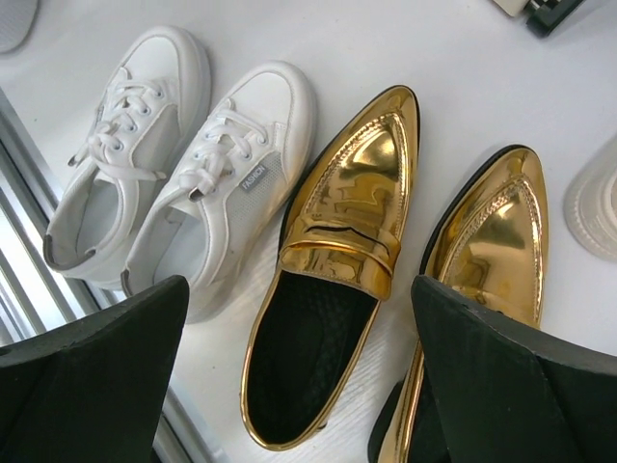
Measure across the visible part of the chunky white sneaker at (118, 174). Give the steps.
Physical size ≈ 22.7 cm
Endpoints: (68, 276), (189, 34)
Apparent size = √((189 - 68)² + (276 - 34)²) = 271 px
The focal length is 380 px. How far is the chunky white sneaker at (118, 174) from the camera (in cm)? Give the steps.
Distance = focal length × physical size / apparent size = 380 × 22.7 / 271 = 31.8 cm
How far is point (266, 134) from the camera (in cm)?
30.3
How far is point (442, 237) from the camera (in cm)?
30.5
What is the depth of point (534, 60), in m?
0.340
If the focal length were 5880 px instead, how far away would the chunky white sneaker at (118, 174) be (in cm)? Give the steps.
Distance = focal length × physical size / apparent size = 5880 × 22.7 / 271 = 492.5 cm
